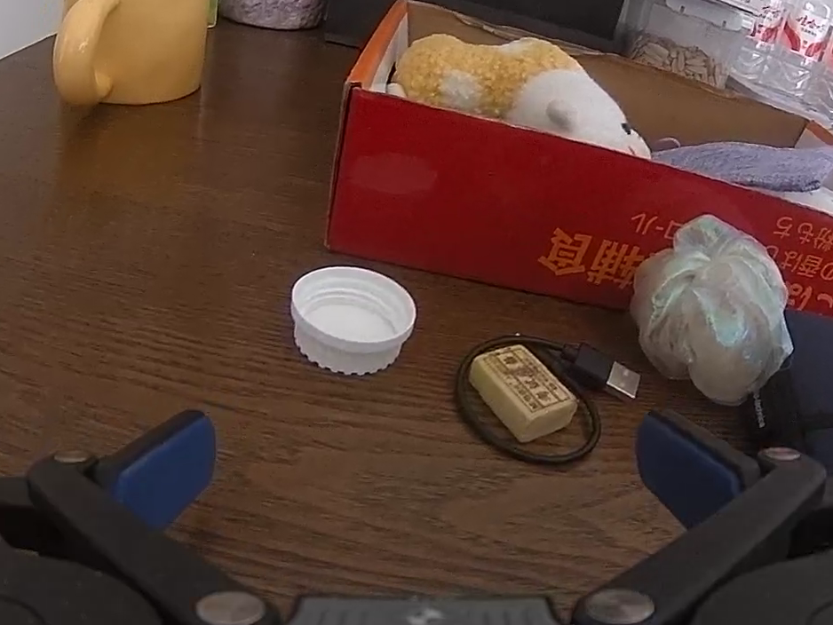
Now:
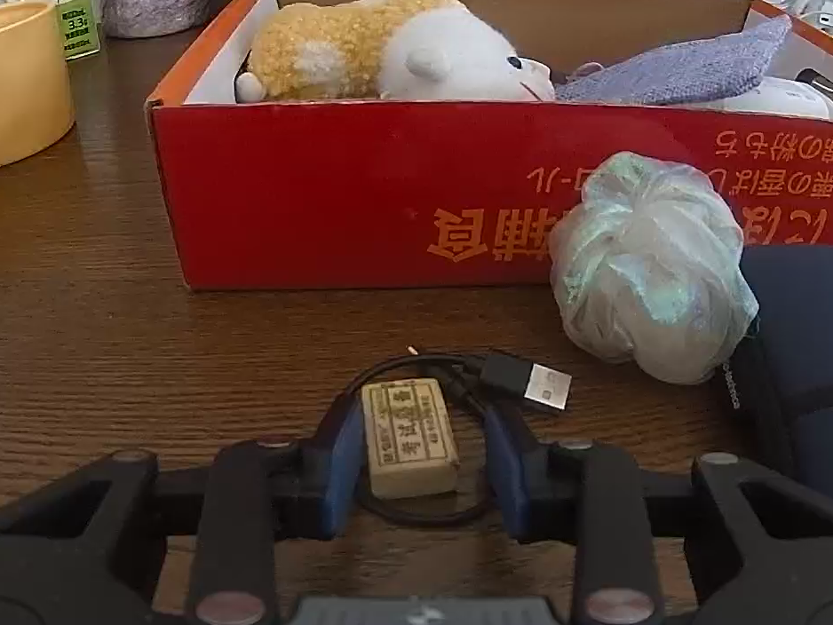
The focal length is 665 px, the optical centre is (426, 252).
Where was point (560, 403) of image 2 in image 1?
[632, 393]
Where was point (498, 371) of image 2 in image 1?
[588, 360]
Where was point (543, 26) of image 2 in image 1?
[628, 104]
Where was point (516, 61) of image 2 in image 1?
[627, 128]
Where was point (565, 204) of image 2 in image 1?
[653, 247]
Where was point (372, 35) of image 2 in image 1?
[509, 78]
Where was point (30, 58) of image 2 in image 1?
[183, 14]
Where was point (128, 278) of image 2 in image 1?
[266, 227]
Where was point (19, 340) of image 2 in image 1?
[163, 254]
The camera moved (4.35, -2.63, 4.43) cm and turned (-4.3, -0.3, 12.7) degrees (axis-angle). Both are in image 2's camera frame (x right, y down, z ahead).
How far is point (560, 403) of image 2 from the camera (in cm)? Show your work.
Match in image 1: (632, 393)
Lens distortion: too large to triangulate
Depth ≈ 18.2 cm
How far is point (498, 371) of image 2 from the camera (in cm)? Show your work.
Match in image 1: (588, 360)
Lens distortion: small
Corrected for the turn = (588, 360) rotated by (4.3, 0.3, -12.7) degrees = (605, 272)
Parallax in x = 605 − 498 = 107 px
Pixels from centre = 605 − 426 = 179 px
Depth = (focal length × move right − pixels from centre × move ahead) ÷ parallax = (665 × 4.35 − 179 × 4.43) ÷ 107 = (2892.75 − 792.97) ÷ 107 = 2099.78 ÷ 107 = 19.6 cm
